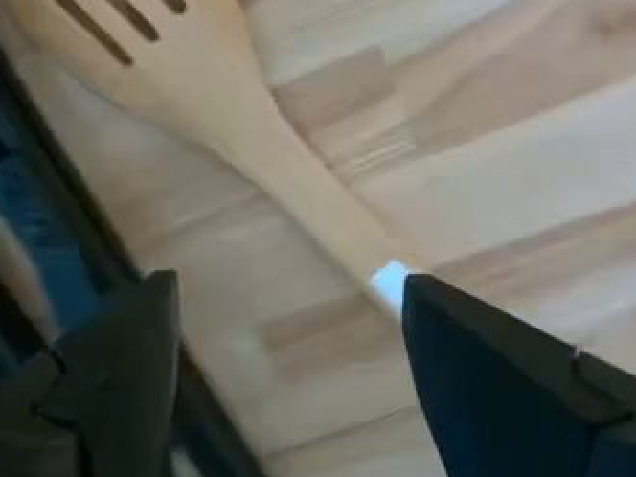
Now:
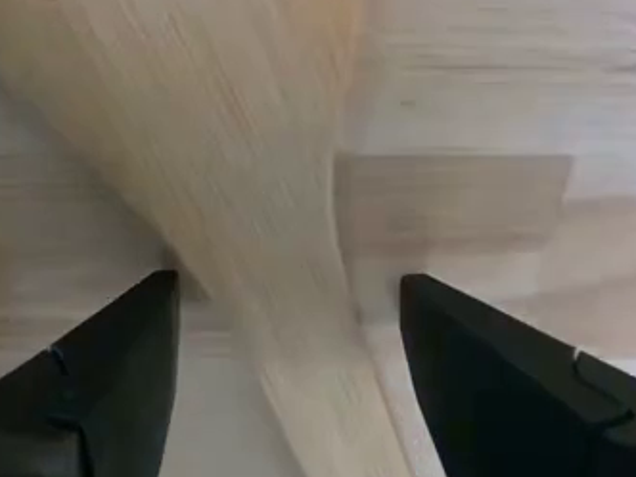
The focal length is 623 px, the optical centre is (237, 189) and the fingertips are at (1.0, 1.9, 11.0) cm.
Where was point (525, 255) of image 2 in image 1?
[389, 100]
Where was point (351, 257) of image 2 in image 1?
[307, 133]
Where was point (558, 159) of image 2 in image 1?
[373, 48]
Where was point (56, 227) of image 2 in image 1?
[175, 169]
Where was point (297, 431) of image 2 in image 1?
[328, 235]
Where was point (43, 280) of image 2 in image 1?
[178, 199]
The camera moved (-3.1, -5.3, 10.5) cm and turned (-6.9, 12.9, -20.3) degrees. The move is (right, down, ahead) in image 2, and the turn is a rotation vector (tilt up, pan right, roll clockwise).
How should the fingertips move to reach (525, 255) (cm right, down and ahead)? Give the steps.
In image 1: (389, 100)
Lens distortion: small
With the camera's turn undone = (389, 100) rotated by (6.9, -12.9, 20.3) degrees = (284, 61)
Disparity in x = 284 - 525 = -241 px
Pixels from centre = 284 - 237 = 47 px
Depth = (focal length * move right - pixels from centre * move ahead) / disparity = (623 * (-3.1) - 47 * 10.5) / (-241) = (-1931.3 - 493.5) / (-241) = -2424.8 / (-241) = 10.1 cm
Right of the camera = (x - centre x) * depth / focal length = (525 - 237) * 10.1 / 623 = 4.7 cm
Down from the camera = (y - centre y) * depth / focal length = (255 - 189) * 10.1 / 623 = 1.1 cm
Offset = (right, down, depth) - fingertips = (4.7, 1.1, 10.1) - (1.0, 1.9, 11.0) = (3.7, -0.8, -0.9) cm
Is that point where the fingertips would close? maybe
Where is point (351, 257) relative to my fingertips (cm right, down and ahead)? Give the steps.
In image 1: (307, 133)
Lens distortion: small
With the camera's turn undone = (307, 133) rotated by (6.9, -12.9, 20.3) degrees = (198, 61)
Disparity in y = 61 - 257 = -196 px
Pixels from centre = 61 - 189 = -128 px
Depth = (focal length * move down - pixels from centre * move ahead) / disparity = (623 * (-5.3) - (-128) * 10.5) / (-196) = (-3301.9 - (-1344)) / (-196) = -1957.9 / (-196) = 10.0 cm
Right of the camera = (x - centre x) * depth / focal length = (351 - 237) * 10.0 / 623 = 1.8 cm
Down from the camera = (y - centre y) * depth / focal length = (257 - 189) * 10.0 / 623 = 1.1 cm
Offset = (right, down, depth) - fingertips = (1.8, 1.1, 10.0) - (1.0, 1.9, 11.0) = (0.8, -0.8, -1.0) cm
Is that point where the fingertips would close? maybe
